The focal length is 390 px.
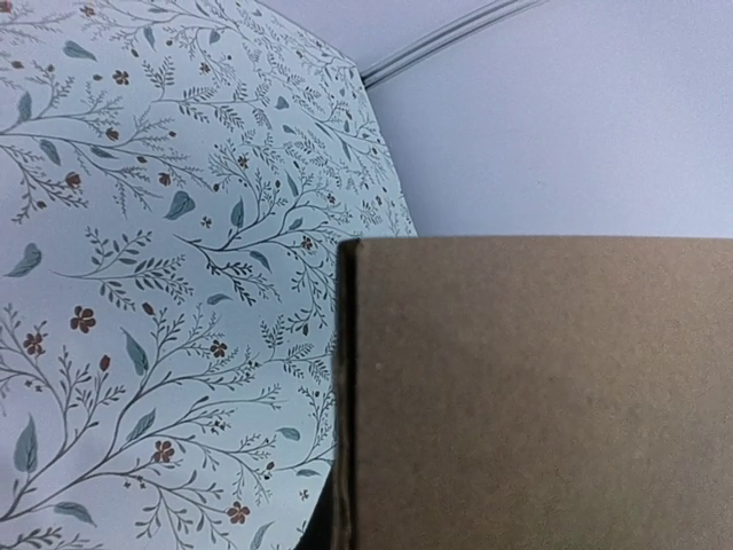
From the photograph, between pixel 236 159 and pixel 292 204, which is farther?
pixel 292 204

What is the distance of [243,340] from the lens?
0.295 m

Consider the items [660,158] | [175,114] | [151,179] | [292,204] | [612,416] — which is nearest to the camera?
[612,416]

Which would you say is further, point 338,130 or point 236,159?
point 338,130

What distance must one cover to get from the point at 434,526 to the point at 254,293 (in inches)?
11.48

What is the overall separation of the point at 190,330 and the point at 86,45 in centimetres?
25.1

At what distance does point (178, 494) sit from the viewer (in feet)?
0.665

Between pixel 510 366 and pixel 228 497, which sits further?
pixel 228 497

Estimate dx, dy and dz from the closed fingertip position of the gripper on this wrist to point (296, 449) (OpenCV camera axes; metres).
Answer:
(-0.056, 0.098, 0.207)

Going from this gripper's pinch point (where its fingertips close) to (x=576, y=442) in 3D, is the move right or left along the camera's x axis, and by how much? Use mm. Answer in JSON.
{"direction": "right", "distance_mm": 31}

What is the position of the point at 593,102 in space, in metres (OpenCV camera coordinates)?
(0.393, -0.285, 0.544)

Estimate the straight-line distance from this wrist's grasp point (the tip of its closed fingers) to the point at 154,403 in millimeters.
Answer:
184

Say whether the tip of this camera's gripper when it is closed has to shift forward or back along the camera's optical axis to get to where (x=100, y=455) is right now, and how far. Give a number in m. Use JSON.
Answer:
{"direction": "forward", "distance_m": 0.080}

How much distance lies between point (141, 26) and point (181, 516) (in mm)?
409

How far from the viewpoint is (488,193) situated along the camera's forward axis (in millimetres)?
652

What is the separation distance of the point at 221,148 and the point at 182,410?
23.2 cm

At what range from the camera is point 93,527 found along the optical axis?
0.149 m

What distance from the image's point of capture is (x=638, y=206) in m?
0.518

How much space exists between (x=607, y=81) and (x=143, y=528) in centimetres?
81.2

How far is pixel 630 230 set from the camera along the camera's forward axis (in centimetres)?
52.7

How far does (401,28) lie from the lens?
2.064ft

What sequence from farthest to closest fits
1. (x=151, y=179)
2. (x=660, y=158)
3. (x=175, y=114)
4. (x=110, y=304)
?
(x=660, y=158) > (x=175, y=114) > (x=151, y=179) > (x=110, y=304)

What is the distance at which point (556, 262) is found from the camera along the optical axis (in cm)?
5.5

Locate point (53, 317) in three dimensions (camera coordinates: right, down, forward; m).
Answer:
(-0.179, 0.028, 0.175)

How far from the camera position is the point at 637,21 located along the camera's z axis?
18.90 inches

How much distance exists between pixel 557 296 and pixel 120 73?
0.349m

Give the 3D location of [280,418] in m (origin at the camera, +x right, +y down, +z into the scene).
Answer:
(-0.068, 0.122, 0.298)
